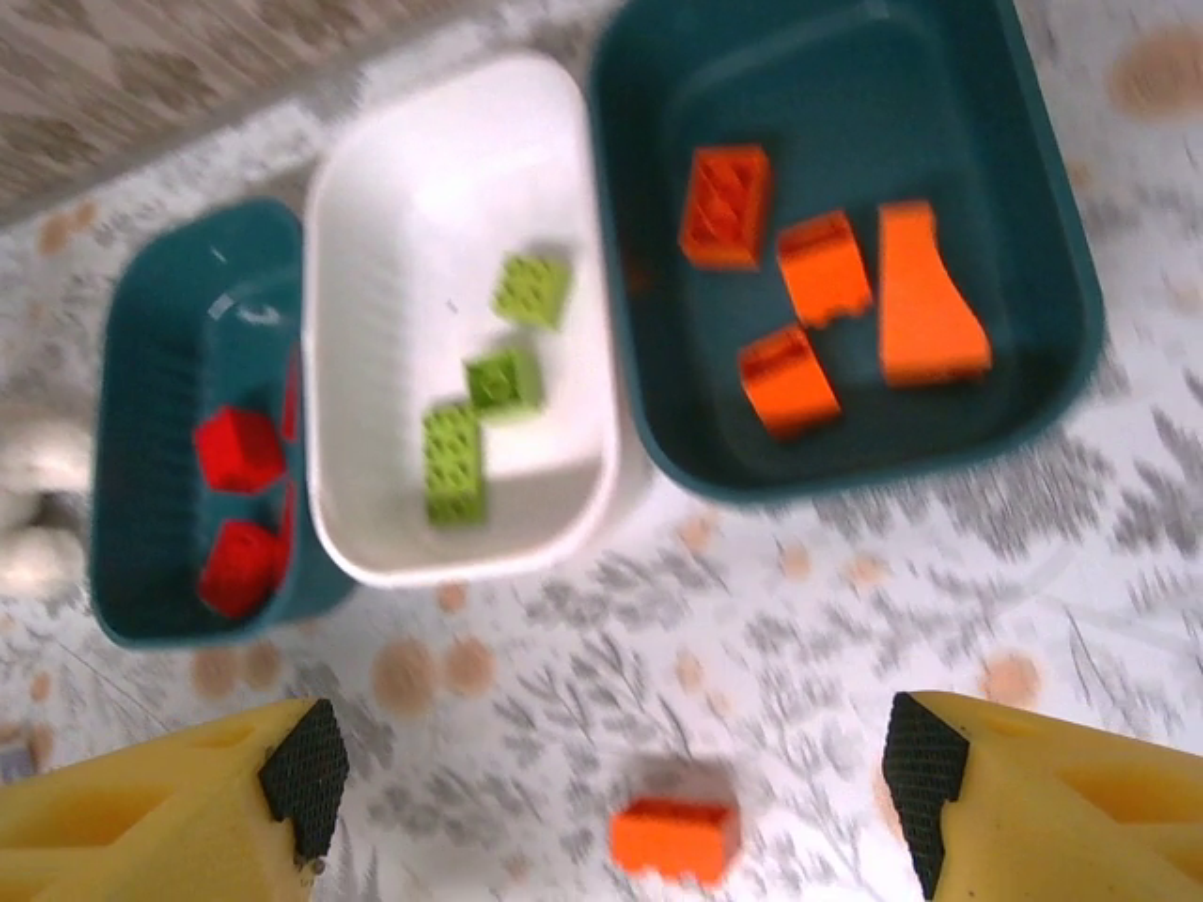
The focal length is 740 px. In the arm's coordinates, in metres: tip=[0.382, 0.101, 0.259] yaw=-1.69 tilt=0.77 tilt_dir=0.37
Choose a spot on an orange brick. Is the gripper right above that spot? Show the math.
Orange brick: pixel (673, 837)
Where the gripper would land: (849, 648)
Gap right in the picture ≈ -0.071 m
Gap up in the picture ≈ -0.073 m
Picture right, in the arm's axes = (cos(yaw), sin(yaw)) = (cos(-1.69), sin(-1.69)) = (-0.119, -0.993)
Picture up, in the arm's axes = (-sin(yaw), cos(yaw)) = (0.993, -0.119)
Move = gap right · picture right + gap up · picture up = -0.071 · (-0.119, -0.993) + (-0.073) · (0.993, -0.119) = (-0.064, 0.079) m
Target = tip + move = (0.382, 0.101) + (-0.064, 0.079) = (0.318, 0.180) m
Length of the move = √((-0.064)² + 0.079²) = 0.102 m
Lined up (within 0.02 m)? 0.102 ≥ 0.02, so no
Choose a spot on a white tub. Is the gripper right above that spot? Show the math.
White tub: pixel (433, 207)
Where the gripper would land: (849, 648)
Gap right in the picture ≈ -0.206 m
Gap up in the picture ≈ 0.247 m
Picture right, in the arm's axes = (cos(yaw), sin(yaw)) = (cos(-1.69), sin(-1.69)) = (-0.119, -0.993)
Picture up, in the arm's axes = (-sin(yaw), cos(yaw)) = (0.993, -0.119)
Move = gap right · picture right + gap up · picture up = -0.206 · (-0.119, -0.993) + 0.247 · (0.993, -0.119) = (0.270, 0.175) m
Target = tip + move = (0.382, 0.101) + (0.270, 0.175) = (0.652, 0.276) m
Length of the move = √(0.270² + 0.175²) = 0.322 m
Lined up (within 0.02 m)? 0.322 ≥ 0.02, so no
